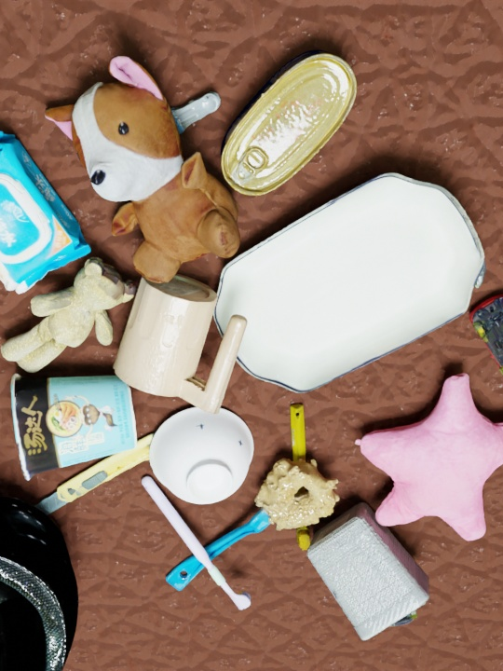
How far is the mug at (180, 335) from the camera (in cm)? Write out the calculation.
Edges: (192, 278), (154, 395)
Actual size across the view: about 12.3 cm
Apparent size = sqrt((192 - 154)^2 + (395 - 278)^2) = 123 px
Focal length: about 850 px
Distance = focal length * actual size / apparent size = 850 * 12.3 / 123 = 85.0 cm
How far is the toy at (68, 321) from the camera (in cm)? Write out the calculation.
Edges: (12, 362), (127, 281)
Actual size across the view: about 14.2 cm
Apparent size = sqrt((127 - 12)^2 + (362 - 281)^2) = 141 px
Distance = focal length * actual size / apparent size = 850 * 14.2 / 141 = 85.6 cm
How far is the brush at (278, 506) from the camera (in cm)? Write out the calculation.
Edges: (305, 460), (178, 591)
Actual size across the view: about 20.9 cm
Apparent size = sqrt((305 - 178)^2 + (591 - 460)^2) = 182 px
Distance = focal length * actual size / apparent size = 850 * 20.9 / 182 = 97.6 cm
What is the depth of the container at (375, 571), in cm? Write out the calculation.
Edges: (333, 519), (401, 622)
Actual size across the view: about 13.9 cm
Apparent size = sqrt((401 - 333)^2 + (622 - 519)^2) = 123 px
Distance = focal length * actual size / apparent size = 850 * 13.9 / 123 = 96.1 cm
